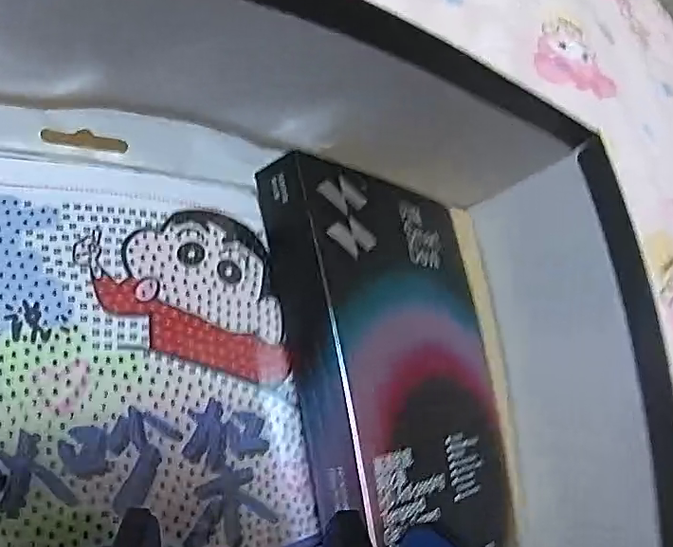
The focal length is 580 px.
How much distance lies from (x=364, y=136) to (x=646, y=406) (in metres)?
0.160

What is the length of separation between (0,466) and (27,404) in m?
0.017

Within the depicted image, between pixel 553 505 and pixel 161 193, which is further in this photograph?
pixel 553 505

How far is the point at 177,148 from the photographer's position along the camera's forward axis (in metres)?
0.185

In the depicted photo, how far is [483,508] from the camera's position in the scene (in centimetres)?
19.8

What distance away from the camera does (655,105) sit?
1.578 ft

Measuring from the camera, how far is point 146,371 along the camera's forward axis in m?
0.146

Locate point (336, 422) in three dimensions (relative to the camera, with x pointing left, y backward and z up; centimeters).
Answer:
(0.0, -16.6, -4.3)

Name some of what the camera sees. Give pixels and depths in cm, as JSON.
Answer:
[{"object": "black Smart Devil box", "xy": [418, 386], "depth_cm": 19.0}, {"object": "cartoon-print packet", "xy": [13, 365], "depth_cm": 12.6}]

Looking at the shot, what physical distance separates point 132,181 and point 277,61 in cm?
6.0

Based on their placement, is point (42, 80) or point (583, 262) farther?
point (583, 262)

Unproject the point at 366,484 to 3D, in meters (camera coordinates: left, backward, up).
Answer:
(-0.010, -0.160, -0.060)

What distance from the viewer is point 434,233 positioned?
23.4 centimetres

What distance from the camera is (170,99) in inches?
7.25

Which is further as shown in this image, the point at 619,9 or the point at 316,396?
the point at 619,9

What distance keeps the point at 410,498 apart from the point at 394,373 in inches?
1.56

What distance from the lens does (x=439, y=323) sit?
8.27 inches

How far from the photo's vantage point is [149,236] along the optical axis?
0.525 feet
